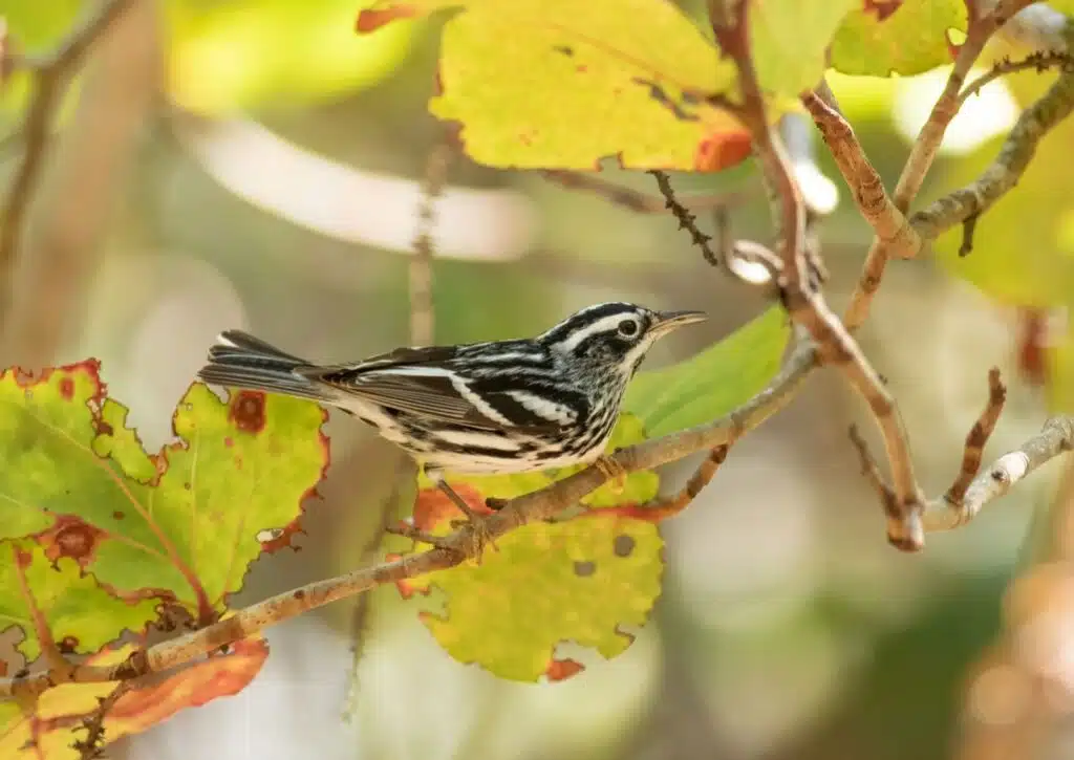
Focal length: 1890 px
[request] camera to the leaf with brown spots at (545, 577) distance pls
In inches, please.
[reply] I'd estimate 18.0in.
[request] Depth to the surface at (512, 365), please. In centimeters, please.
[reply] The depth is 58.7cm.
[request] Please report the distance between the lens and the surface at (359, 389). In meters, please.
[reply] Roughly 0.556m.
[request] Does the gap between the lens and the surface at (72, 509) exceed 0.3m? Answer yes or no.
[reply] yes
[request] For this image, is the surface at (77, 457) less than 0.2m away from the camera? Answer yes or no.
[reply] no
